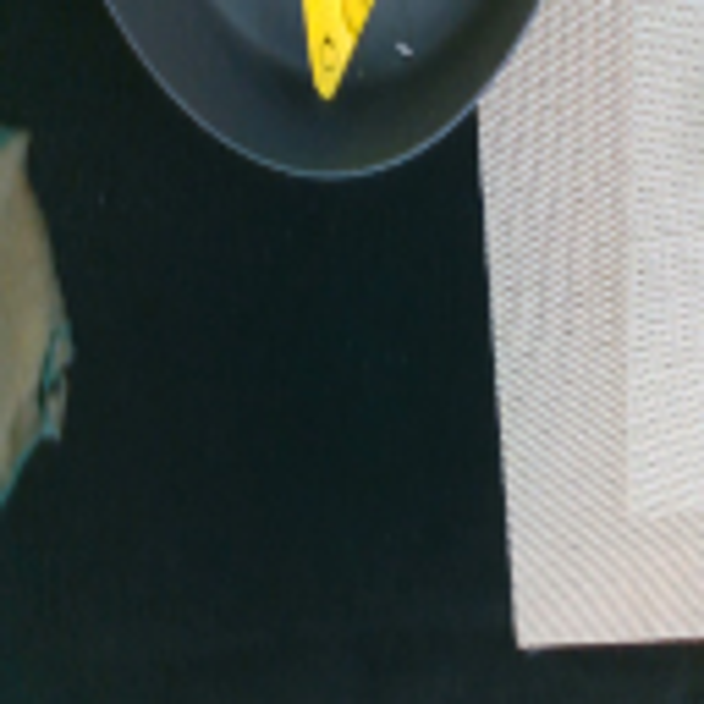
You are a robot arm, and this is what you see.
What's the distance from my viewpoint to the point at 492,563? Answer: around 0.218 m
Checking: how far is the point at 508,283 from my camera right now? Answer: around 0.202 m
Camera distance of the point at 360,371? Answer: around 0.207 m
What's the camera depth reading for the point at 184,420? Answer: around 0.212 m
